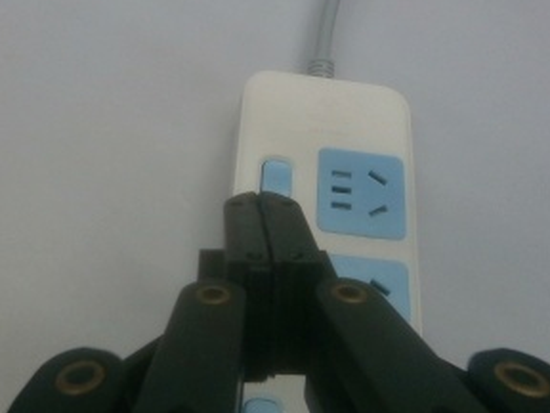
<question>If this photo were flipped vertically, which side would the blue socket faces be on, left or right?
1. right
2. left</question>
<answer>1. right</answer>
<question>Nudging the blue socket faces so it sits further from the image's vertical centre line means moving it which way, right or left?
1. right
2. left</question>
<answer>1. right</answer>
